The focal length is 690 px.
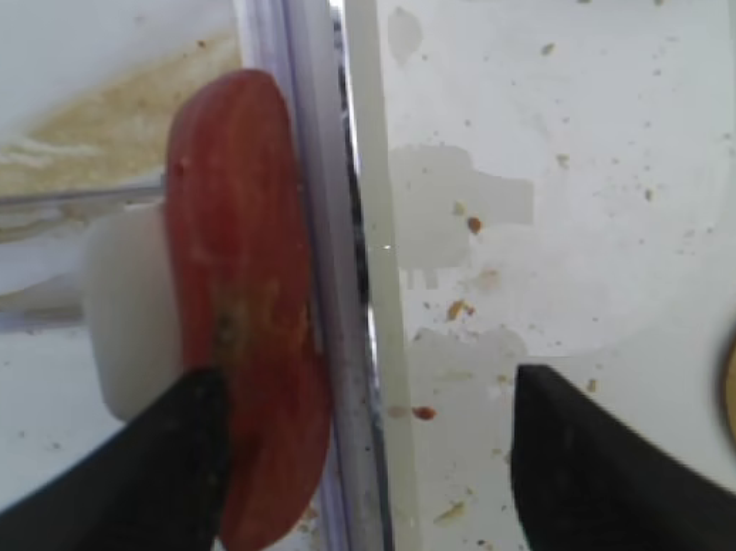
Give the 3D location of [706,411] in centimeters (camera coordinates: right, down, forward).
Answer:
(9.4, 3.7, 19.6)

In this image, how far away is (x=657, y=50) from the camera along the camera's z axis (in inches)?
6.57

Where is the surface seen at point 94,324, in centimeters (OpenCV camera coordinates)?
(-4.8, 0.9, 12.3)

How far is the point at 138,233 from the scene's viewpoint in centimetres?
12.8

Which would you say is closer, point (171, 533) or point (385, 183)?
point (171, 533)

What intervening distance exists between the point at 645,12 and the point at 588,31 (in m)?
0.014

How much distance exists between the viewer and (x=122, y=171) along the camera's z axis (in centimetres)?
17.4

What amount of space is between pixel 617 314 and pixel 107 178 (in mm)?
137

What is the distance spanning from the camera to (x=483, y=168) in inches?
6.86

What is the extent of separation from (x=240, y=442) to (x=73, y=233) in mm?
80

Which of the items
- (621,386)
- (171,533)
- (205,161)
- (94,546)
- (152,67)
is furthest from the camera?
(621,386)

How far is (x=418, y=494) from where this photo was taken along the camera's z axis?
0.202 metres

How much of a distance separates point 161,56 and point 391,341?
92 mm

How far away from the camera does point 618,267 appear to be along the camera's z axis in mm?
183

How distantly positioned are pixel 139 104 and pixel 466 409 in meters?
0.117

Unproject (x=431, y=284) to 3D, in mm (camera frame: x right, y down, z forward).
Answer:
(17, 2, 183)

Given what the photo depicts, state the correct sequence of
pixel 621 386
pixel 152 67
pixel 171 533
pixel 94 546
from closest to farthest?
pixel 94 546
pixel 171 533
pixel 152 67
pixel 621 386

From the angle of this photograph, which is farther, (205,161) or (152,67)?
(152,67)

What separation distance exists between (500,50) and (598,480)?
0.114 meters

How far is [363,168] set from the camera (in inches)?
6.84

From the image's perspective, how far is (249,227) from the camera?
128mm

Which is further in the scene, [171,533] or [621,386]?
[621,386]

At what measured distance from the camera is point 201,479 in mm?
104
